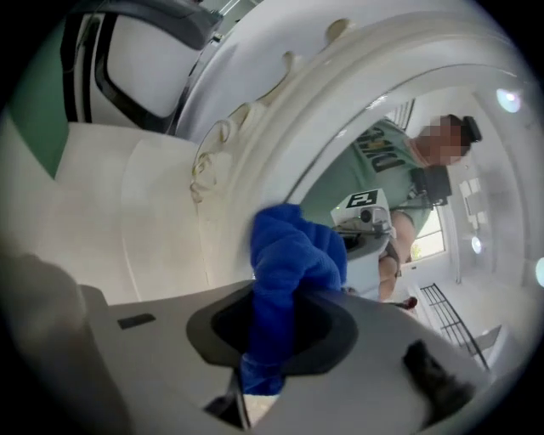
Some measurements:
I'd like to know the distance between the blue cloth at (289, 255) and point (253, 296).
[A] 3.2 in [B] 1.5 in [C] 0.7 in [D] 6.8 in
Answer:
[B] 1.5 in
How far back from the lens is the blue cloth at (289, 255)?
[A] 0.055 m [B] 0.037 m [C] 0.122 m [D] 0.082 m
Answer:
[D] 0.082 m
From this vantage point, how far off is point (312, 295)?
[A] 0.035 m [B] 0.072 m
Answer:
[B] 0.072 m
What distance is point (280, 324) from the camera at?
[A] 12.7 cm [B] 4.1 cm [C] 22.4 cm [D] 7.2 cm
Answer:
[D] 7.2 cm
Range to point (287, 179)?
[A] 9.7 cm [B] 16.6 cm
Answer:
[A] 9.7 cm
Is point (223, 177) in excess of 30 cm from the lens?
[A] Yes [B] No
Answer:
[B] No
